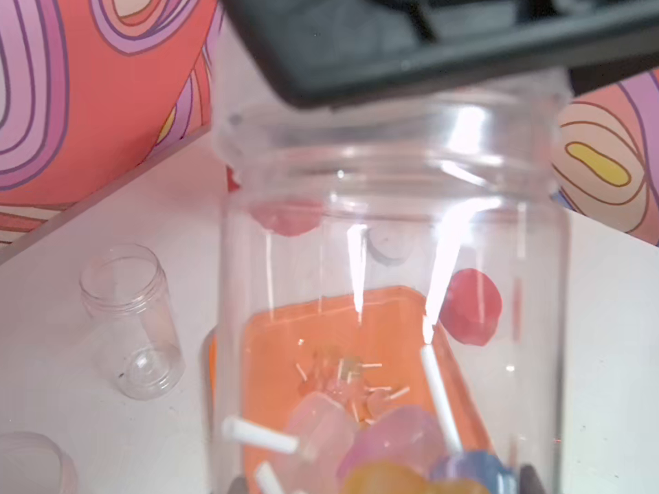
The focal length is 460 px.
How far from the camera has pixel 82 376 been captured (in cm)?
40.3

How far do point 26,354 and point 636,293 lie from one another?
2.070ft

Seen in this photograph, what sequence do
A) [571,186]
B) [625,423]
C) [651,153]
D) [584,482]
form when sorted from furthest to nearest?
[571,186], [651,153], [625,423], [584,482]

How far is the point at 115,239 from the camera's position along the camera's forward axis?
51.5 cm

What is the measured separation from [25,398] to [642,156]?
2.387ft

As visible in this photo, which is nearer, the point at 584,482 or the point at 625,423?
the point at 584,482

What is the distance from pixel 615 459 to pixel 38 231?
24.26 inches

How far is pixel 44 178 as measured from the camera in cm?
52.8

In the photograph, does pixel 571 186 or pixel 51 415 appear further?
pixel 571 186

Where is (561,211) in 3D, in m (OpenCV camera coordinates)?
(0.317, -0.045, 0.606)

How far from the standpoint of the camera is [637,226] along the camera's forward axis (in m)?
0.642

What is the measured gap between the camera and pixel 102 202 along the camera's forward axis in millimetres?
551

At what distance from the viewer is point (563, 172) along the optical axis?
0.658 metres

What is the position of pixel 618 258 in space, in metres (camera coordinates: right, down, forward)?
(0.366, 0.014, 0.559)

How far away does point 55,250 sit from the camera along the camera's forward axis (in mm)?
496

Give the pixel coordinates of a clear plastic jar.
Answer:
(394, 267)

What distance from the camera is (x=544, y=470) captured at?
35.7 cm

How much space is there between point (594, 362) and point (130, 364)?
1.442 ft
